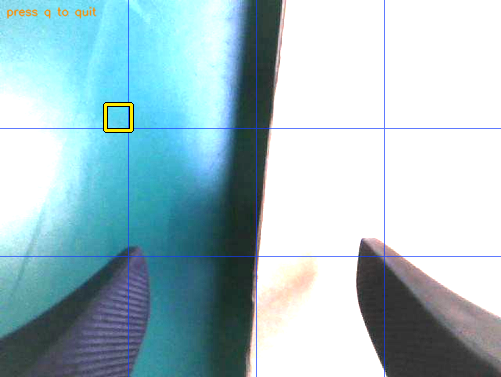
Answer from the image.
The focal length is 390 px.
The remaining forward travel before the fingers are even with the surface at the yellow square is 0.045m.
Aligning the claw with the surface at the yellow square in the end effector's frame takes 0.050m left and 0.038m up.
